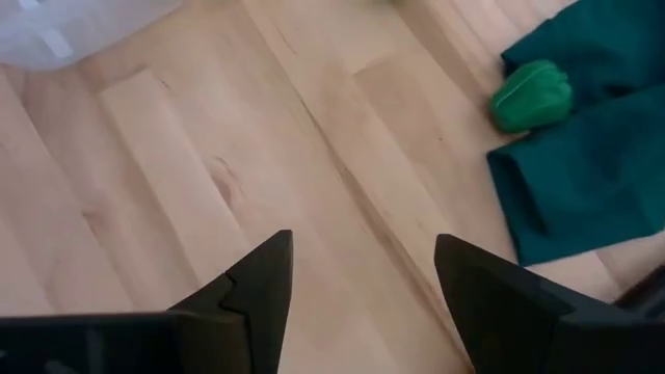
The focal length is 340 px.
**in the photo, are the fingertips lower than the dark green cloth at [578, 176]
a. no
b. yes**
b

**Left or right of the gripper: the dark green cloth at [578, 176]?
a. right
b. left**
a

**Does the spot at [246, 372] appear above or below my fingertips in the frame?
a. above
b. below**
b

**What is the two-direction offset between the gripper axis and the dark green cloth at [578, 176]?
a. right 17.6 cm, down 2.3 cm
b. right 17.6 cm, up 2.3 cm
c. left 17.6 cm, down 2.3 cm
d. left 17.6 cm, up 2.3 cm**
a

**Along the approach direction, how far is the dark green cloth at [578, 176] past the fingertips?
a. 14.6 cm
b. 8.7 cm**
a

